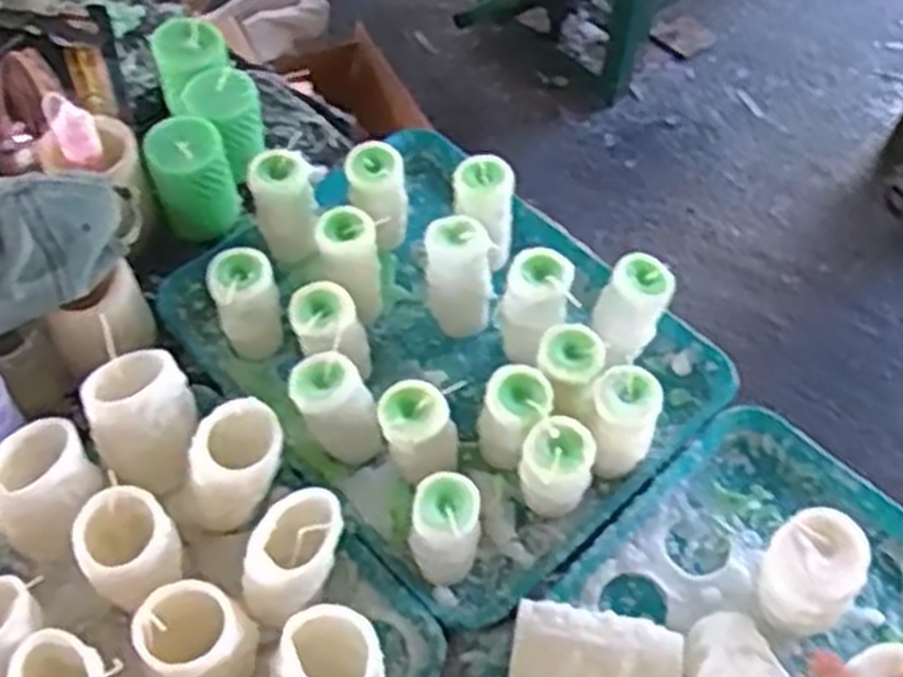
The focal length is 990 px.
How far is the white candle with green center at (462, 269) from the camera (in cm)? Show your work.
Opposite edges: (454, 214), (461, 338)
True size ≈ 10.8 cm
Size in pixels = √((461 - 454)² + (338 - 214)²) = 124 px
Distance = focal length × true size / size in pixels = 990 × 10.8 / 124 = 86.2 cm
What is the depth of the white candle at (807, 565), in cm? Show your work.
Opposite edges: (810, 507), (810, 637)
True size ≈ 9.3 cm
Size in pixels = 637 - 507 = 130 px
Distance = focal length × true size / size in pixels = 990 × 9.3 / 130 = 70.8 cm
